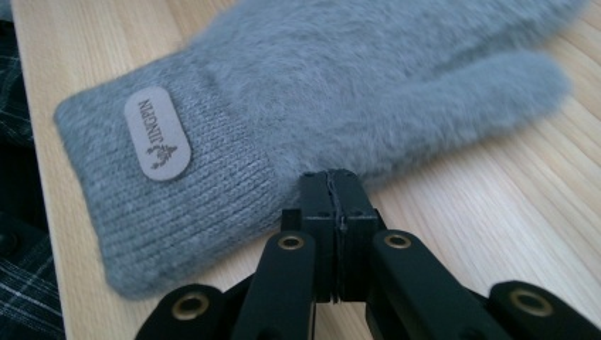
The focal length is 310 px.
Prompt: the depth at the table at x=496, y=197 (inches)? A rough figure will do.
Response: 5 inches

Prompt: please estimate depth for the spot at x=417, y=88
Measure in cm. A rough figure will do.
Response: 11 centimetres

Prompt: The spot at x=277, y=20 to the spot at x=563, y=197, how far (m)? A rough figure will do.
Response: 0.14 metres

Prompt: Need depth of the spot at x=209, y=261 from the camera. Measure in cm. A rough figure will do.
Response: 10 centimetres

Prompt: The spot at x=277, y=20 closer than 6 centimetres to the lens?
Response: no

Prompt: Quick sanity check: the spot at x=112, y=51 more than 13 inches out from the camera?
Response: no

